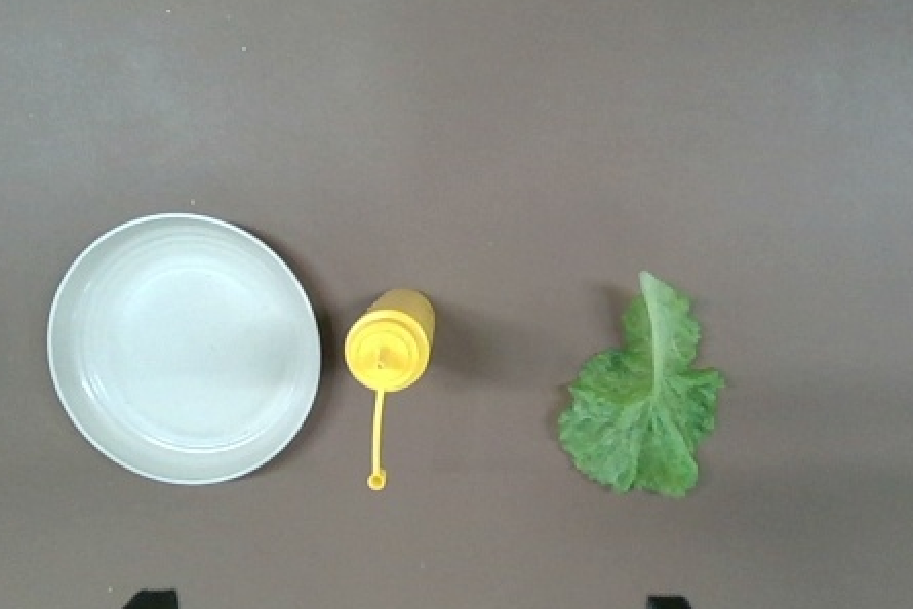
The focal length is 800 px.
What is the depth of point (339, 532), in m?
0.61
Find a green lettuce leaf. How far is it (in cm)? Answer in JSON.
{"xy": [639, 415], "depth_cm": 57.8}
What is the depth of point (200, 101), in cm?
56.6
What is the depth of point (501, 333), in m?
0.59
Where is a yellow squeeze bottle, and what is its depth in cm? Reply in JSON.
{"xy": [388, 343], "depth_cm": 43.9}
